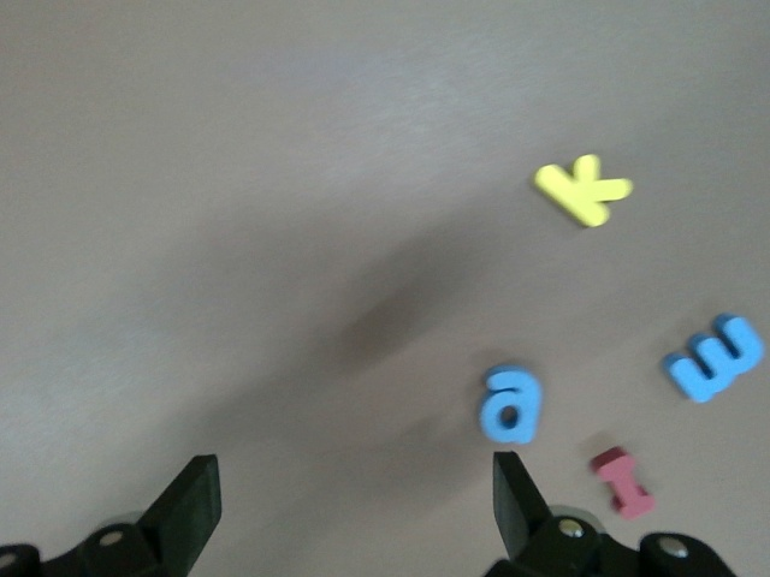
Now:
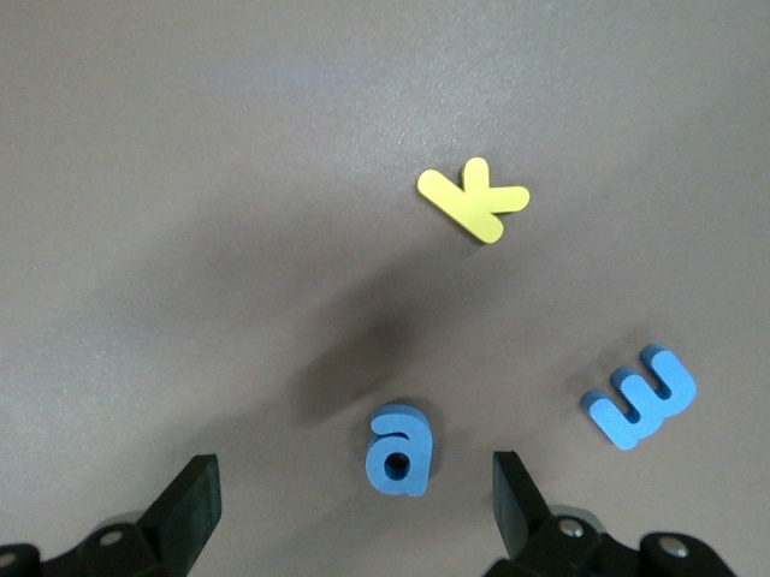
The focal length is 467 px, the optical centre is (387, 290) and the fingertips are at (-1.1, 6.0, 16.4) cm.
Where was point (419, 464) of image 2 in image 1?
[528, 415]
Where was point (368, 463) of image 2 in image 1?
[483, 415]
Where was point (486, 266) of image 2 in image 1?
[587, 246]
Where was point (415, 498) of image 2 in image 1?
[523, 445]
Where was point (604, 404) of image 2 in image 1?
[683, 364]
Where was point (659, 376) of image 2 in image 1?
[731, 339]
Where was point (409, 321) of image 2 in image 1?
[519, 294]
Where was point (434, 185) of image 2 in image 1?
[549, 177]
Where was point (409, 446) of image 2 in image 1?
[519, 400]
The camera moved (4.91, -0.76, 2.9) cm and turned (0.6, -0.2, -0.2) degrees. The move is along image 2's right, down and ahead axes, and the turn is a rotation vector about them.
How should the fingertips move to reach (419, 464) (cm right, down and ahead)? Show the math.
Same point in image 1: (528, 415)
Lens distortion: small
With the camera's turn undone = (528, 415) rotated by (-0.6, 0.2, 0.2) degrees = (530, 421)
Disparity in x = 530 - 419 = 111 px
Pixels from centre = 530 - 387 = 143 px
Depth = (focal length * move right - pixels from centre * move ahead) / disparity = (467 * 4.91 - 143 * 2.9) / 111 = (2292.97 - 414.7) / 111 = 1878.27 / 111 = 16.9 cm
Right of the camera = (x - centre x) * depth / focal length = (419 - 387) * 16.9 / 467 = 1.2 cm
Down from the camera = (y - centre y) * depth / focal length = (464 - 290) * 16.9 / 467 = 6.3 cm
Offset = (right, down, depth) - fingertips = (1.2, 6.3, 16.9) - (-1.1, 6.0, 16.4) = (2.3, 0.3, 0.5) cm
Between the fingers? maybe
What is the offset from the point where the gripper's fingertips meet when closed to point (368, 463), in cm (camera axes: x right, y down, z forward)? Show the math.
Same point in image 1: (483, 415)
Lens distortion: small
With the camera's turn undone = (483, 415) rotated by (-0.6, 0.2, 0.2) degrees = (485, 421)
Disparity in x = 485 - 368 = 117 px
Pixels from centre = 485 - 387 = 98 px
Depth = (focal length * move right - pixels from centre * move ahead) / disparity = (467 * 4.91 - 98 * 2.9) / 117 = (2292.97 - 284.2) / 117 = 2008.77 / 117 = 17.2 cm
Right of the camera = (x - centre x) * depth / focal length = (368 - 387) * 17.2 / 467 = -0.7 cm
Down from the camera = (y - centre y) * depth / focal length = (463 - 290) * 17.2 / 467 = 6.4 cm
Offset = (right, down, depth) - fingertips = (-0.7, 6.4, 17.2) - (-1.1, 6.0, 16.4) = (0.4, 0.4, 0.8) cm
Between the fingers? maybe
